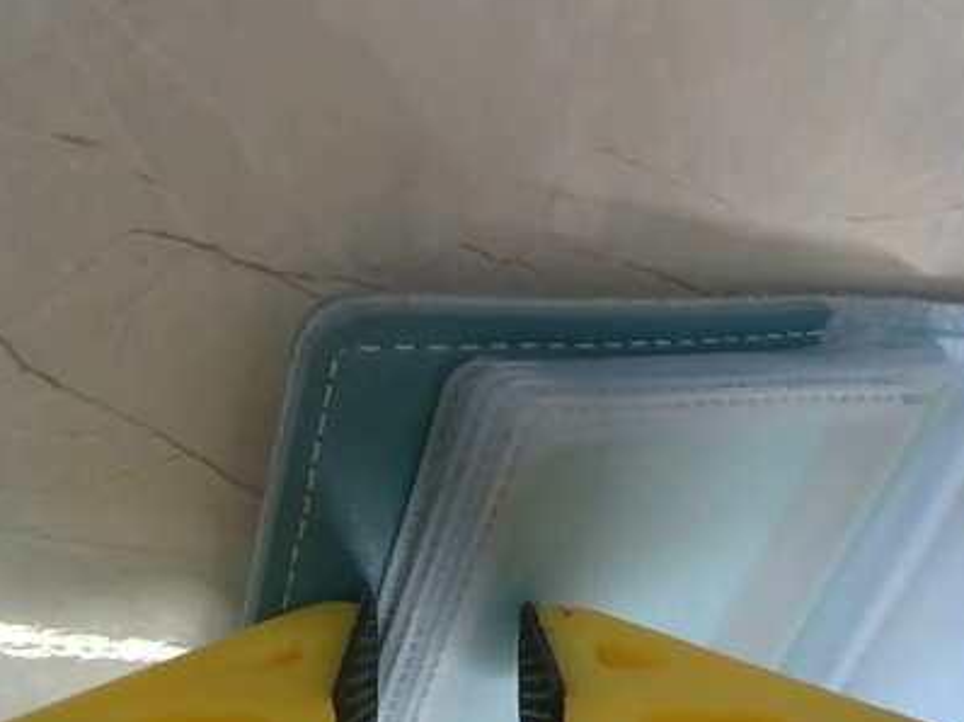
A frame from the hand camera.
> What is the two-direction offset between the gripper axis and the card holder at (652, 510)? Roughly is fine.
right: 20 mm; up: 12 mm
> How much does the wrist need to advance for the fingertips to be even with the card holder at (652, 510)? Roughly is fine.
approximately 7 mm
